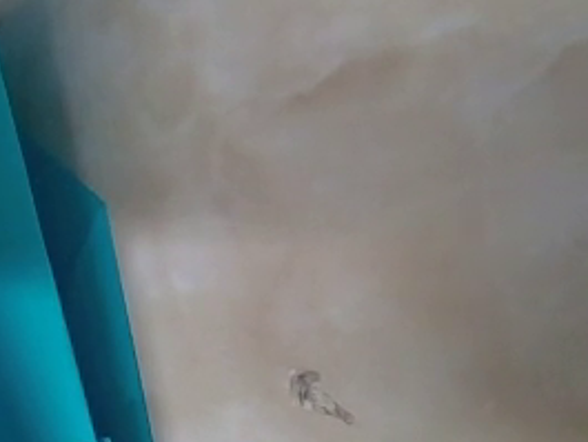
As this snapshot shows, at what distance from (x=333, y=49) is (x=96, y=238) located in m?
0.059

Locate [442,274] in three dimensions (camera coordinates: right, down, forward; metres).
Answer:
(0.020, 0.007, 0.119)

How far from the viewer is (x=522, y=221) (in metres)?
0.112

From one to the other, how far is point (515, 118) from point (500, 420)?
0.127 ft

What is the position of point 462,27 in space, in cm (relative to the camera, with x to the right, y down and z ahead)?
(2.2, -2.5, 11.7)

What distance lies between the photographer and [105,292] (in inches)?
6.29

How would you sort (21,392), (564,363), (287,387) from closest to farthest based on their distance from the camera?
(564,363) → (287,387) → (21,392)

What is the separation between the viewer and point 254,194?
0.140m

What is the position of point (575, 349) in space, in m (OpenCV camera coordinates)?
(0.034, 0.016, 0.108)

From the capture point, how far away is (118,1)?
15.9 centimetres

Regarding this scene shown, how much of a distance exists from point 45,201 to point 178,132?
36mm

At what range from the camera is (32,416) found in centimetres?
15.9

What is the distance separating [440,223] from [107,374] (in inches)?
2.85

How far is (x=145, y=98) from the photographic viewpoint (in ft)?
0.507

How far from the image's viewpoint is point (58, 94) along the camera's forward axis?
0.558ft

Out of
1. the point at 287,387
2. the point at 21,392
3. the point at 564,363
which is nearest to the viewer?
the point at 564,363

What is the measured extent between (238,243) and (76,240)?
0.127ft

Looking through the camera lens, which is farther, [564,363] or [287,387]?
[287,387]

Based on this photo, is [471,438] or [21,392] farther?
[21,392]

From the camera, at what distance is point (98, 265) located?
0.161 metres

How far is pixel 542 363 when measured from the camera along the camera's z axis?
0.111 meters

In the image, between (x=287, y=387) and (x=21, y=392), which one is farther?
(x=21, y=392)

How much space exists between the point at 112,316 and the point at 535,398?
0.263ft
